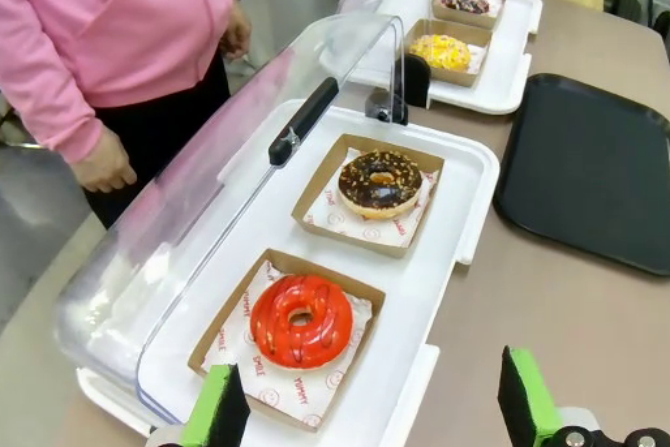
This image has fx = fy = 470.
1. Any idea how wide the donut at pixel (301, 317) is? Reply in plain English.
The real-world width of the donut at pixel (301, 317) is close to 9.1 cm.
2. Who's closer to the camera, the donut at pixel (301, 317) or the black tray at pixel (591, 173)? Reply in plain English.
Between the donut at pixel (301, 317) and the black tray at pixel (591, 173), the one that comes first in depth is the donut.
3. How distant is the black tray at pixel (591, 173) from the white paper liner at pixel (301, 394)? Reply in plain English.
A string stretched from the white paper liner at pixel (301, 394) to the black tray at pixel (591, 173) would measure 45.8 cm.
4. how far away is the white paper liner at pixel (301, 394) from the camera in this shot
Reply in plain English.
The depth of the white paper liner at pixel (301, 394) is 40.3 cm.
